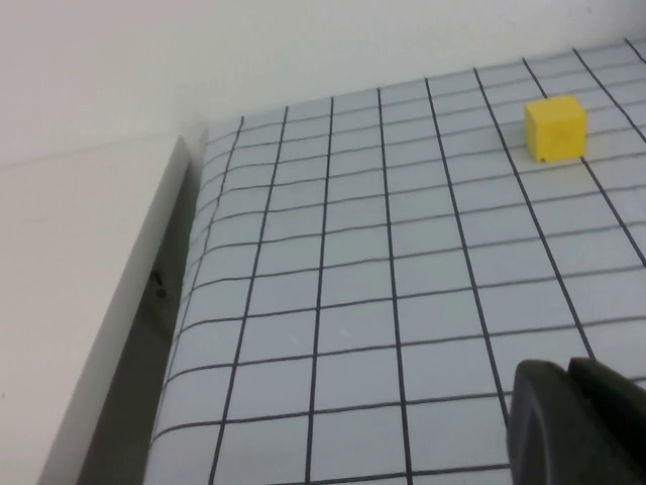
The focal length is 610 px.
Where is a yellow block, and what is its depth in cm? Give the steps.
Pixel: (554, 127)
Edges: (553, 97), (558, 161)
Apparent span = √((558 - 553)² + (161 - 97)²) = 64 px
True span ≈ 4.8 cm
Distance from the camera = focal length · true span / apparent span = 610 · 4.8 / 64 = 45.8 cm
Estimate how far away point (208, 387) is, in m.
0.343
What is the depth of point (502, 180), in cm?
45.1
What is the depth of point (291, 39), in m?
0.598
